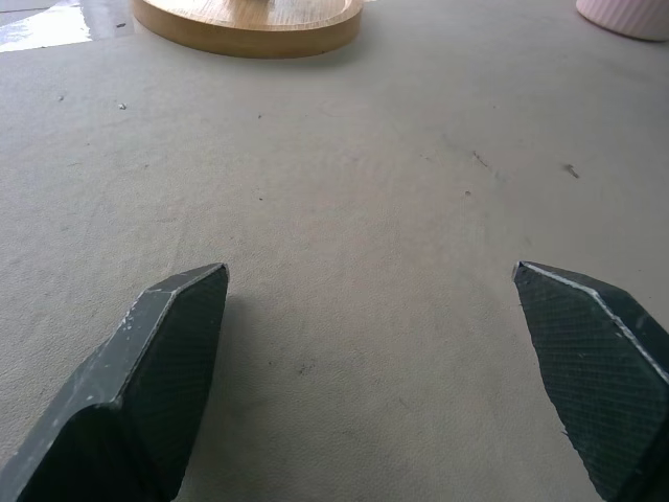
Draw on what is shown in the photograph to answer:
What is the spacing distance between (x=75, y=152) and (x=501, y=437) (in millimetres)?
155

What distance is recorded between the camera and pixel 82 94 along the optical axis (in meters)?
0.161

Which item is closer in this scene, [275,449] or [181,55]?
[275,449]

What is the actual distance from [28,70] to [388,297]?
175mm

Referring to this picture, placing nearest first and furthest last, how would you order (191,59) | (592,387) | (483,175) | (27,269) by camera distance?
(592,387), (27,269), (483,175), (191,59)

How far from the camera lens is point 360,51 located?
0.221 meters

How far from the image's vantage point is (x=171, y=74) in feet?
0.592

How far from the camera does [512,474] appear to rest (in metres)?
0.090

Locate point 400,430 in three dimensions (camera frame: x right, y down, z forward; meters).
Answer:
(0.015, 0.040, 0.093)

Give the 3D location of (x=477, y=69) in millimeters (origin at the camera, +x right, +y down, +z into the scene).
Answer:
(80, -104, 231)

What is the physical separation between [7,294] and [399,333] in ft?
0.325

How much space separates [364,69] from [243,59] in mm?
60

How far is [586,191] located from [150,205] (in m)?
0.167

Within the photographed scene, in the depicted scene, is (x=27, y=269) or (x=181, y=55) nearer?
(x=27, y=269)

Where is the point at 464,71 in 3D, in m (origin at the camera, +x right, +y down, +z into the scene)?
(0.071, -0.100, 0.226)

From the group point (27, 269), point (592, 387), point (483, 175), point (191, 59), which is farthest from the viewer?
point (191, 59)

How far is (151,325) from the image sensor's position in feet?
0.216

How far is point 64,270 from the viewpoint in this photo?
10.7 centimetres

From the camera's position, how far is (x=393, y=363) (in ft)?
0.340

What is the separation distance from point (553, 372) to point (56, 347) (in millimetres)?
110

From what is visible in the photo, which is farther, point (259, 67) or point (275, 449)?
point (259, 67)

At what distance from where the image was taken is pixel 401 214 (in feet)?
0.462

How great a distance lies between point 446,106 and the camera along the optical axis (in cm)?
19.7
